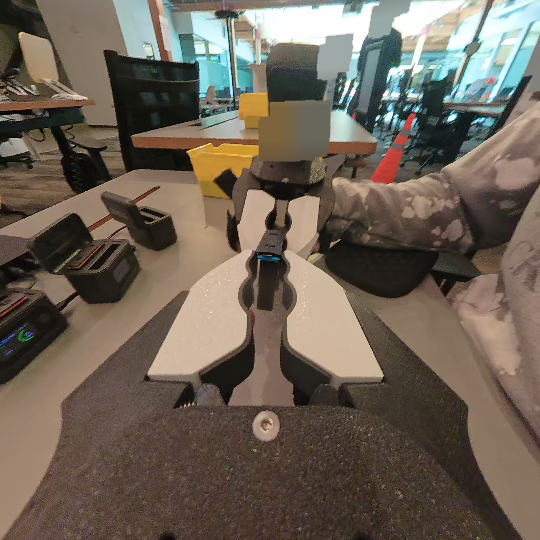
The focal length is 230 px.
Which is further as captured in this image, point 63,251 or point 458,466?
point 63,251

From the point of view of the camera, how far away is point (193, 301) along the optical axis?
0.09 metres

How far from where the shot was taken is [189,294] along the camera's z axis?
0.300 ft

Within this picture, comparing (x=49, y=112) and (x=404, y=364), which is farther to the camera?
(x=49, y=112)

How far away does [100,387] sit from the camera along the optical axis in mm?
59

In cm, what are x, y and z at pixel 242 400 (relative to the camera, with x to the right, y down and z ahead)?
(-2.4, 11.2, 19.5)

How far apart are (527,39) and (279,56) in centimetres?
658.9

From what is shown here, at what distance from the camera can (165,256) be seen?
0.36 m

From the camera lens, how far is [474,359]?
0.738 feet

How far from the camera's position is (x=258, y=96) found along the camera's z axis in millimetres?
777

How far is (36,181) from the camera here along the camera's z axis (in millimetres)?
2787

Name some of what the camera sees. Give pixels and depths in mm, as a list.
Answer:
- battery (266, 280): 141 mm

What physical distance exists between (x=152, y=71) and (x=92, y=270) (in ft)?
3.54

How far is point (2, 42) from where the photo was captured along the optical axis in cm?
417.9

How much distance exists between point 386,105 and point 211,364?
235.74 inches

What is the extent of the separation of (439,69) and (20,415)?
6.34m

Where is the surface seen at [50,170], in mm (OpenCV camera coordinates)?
(-3089, -1403, 3188)

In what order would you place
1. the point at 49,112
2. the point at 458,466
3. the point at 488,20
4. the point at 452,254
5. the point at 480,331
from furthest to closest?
the point at 488,20 > the point at 49,112 > the point at 452,254 > the point at 480,331 > the point at 458,466
